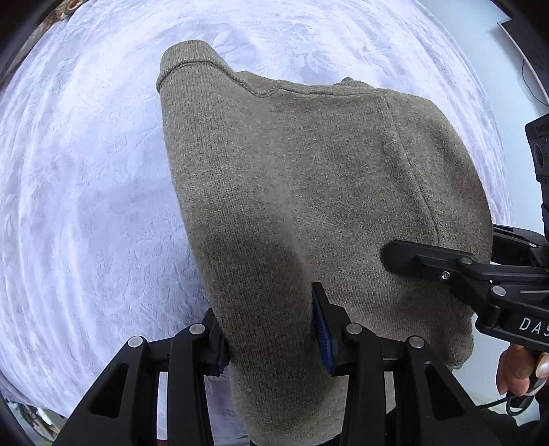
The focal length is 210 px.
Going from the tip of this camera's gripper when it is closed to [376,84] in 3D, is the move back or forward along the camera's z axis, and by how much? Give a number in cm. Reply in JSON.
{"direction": "forward", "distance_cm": 5.6}

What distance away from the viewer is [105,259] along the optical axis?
13.4 cm

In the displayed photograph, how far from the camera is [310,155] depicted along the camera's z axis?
13.3 cm

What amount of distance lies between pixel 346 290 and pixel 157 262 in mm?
138

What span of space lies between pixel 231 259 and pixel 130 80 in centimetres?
22.0

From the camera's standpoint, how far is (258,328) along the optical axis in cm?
8.0

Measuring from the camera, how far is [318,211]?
0.432 feet

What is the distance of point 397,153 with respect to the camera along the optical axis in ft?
0.43

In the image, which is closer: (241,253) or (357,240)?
(241,253)

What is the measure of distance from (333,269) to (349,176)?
0.205 feet

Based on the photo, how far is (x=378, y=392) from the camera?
44 mm

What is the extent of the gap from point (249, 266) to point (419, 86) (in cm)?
34.7

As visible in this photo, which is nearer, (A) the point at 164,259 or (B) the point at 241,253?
(B) the point at 241,253

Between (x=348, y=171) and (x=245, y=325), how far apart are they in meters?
0.11

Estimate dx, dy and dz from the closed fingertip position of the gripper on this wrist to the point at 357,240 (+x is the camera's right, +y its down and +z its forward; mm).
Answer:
(52, -31, -1)

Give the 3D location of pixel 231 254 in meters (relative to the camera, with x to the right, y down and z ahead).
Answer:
(-0.017, 0.008, 0.080)

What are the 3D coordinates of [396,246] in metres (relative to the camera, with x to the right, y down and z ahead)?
(0.078, 0.008, 0.122)

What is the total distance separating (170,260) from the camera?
0.481 feet

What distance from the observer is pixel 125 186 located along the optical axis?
5.46 inches

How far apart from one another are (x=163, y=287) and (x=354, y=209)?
0.495 feet

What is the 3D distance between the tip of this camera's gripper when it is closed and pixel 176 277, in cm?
7.7

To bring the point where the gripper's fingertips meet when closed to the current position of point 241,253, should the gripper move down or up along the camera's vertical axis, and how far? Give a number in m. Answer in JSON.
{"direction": "up", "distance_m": 0.028}

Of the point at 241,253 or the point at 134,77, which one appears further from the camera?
the point at 134,77

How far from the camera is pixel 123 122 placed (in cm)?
13.7

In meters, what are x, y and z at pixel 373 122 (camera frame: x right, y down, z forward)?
(0.075, -0.086, 0.135)
